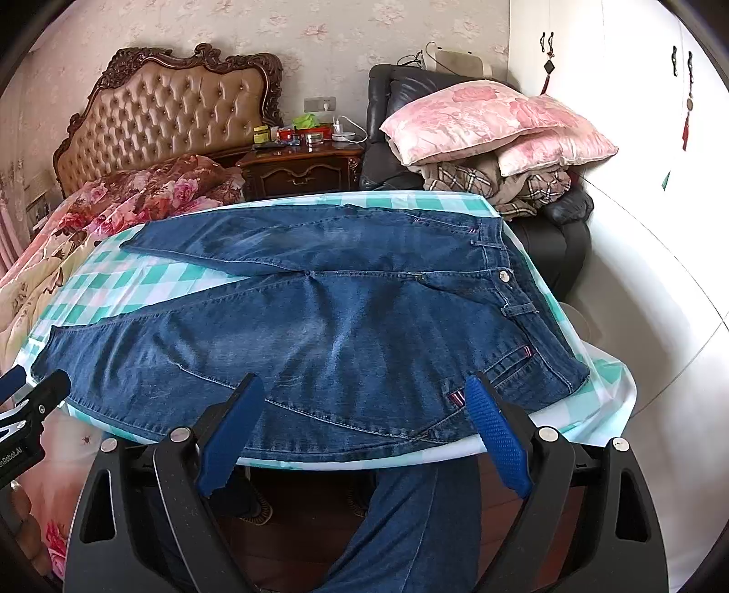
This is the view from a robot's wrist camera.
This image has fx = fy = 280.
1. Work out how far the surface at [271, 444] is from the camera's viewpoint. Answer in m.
0.23 meters
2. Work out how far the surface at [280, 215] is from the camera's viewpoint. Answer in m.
0.56 meters
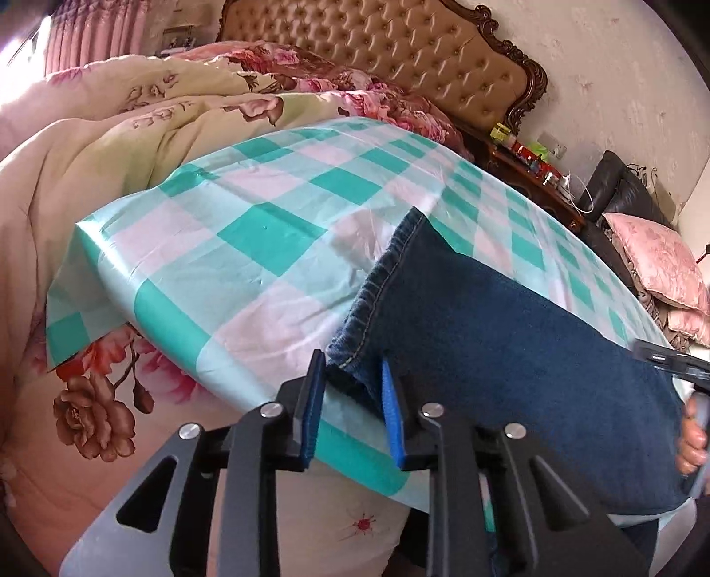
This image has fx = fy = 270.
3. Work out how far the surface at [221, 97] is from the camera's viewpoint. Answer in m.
0.39 meters
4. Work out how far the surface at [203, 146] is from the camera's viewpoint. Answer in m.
0.30 meters
